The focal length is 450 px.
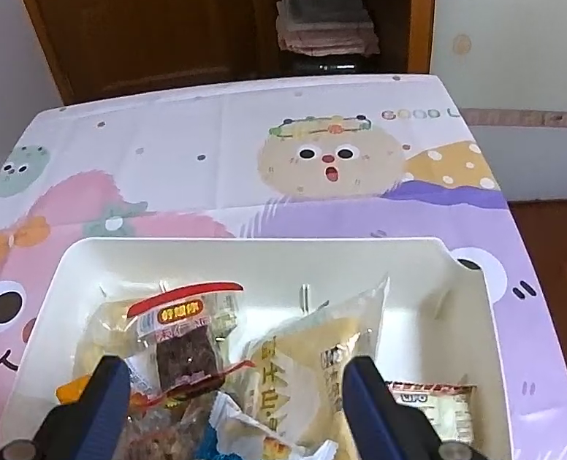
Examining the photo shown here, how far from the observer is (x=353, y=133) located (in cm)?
53.7

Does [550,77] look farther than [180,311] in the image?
Yes

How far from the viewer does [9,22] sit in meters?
1.237

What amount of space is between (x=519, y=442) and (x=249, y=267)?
9.91 inches

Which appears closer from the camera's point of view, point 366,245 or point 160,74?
point 366,245

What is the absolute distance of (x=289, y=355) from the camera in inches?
11.02

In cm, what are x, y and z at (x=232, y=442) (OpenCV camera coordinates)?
(-2.5, 11.3, 21.8)

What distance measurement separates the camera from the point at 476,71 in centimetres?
99.8

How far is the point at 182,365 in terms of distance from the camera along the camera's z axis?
0.256 m

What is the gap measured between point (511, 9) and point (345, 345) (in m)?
0.994

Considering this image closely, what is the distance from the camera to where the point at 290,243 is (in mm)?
317

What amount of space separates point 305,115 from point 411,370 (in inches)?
14.21

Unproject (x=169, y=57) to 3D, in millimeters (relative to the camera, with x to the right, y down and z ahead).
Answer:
(-427, -672, 1595)

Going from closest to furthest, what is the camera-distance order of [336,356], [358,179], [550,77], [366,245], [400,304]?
[336,356] → [366,245] → [400,304] → [358,179] → [550,77]

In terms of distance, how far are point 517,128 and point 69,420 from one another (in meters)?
1.301

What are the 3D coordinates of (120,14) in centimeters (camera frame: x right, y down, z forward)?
(-58.0, -80.9, 143.8)

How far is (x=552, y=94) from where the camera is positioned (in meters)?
1.033

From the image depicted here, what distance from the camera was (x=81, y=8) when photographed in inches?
54.97

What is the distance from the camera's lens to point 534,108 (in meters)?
1.070

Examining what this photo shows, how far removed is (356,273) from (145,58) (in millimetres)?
1549

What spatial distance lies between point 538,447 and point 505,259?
0.182 metres

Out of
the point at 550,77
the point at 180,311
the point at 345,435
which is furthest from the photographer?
the point at 550,77

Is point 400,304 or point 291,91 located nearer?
point 400,304
